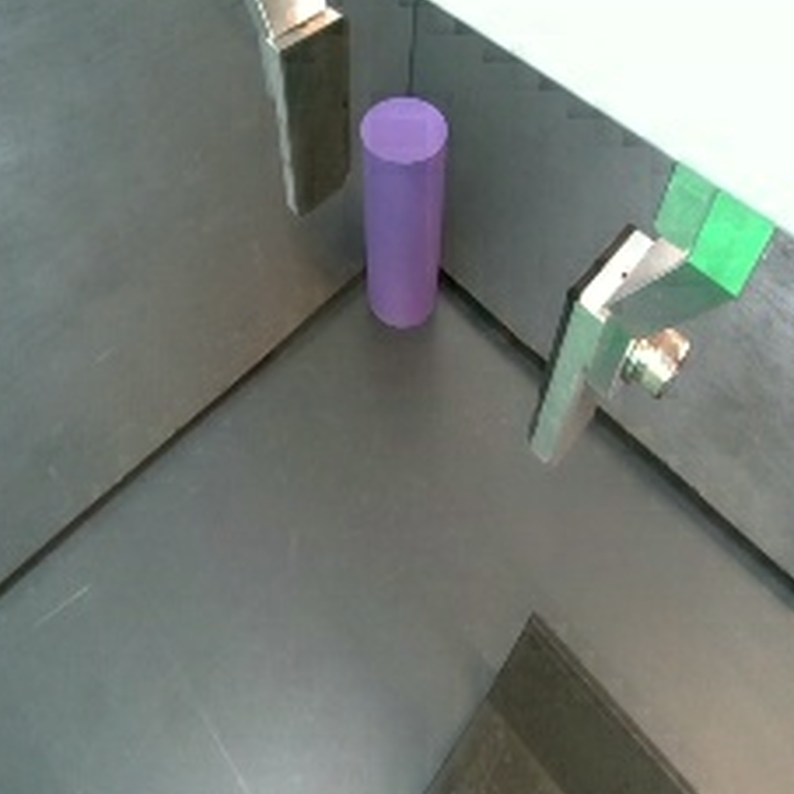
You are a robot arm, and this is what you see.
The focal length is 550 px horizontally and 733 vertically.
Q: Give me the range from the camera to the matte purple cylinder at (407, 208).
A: about 0.319 metres
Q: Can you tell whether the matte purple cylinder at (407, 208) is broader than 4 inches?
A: no
